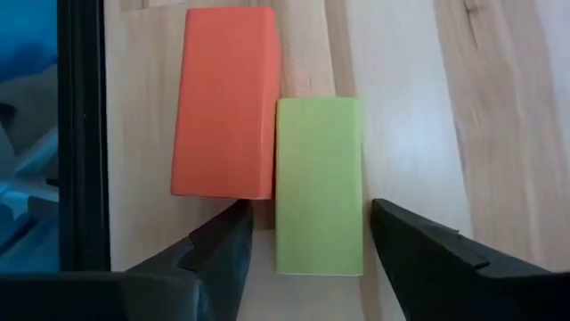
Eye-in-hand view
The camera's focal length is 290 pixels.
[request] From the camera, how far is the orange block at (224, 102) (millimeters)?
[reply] ~81 mm
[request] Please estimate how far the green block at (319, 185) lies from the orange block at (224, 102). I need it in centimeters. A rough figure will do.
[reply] ~4 cm
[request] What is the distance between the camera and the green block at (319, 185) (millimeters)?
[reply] ~92 mm
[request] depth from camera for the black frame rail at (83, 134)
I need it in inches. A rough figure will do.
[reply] ~5 in
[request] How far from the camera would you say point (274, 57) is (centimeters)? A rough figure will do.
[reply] ~9 cm
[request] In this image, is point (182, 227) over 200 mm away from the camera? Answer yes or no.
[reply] no
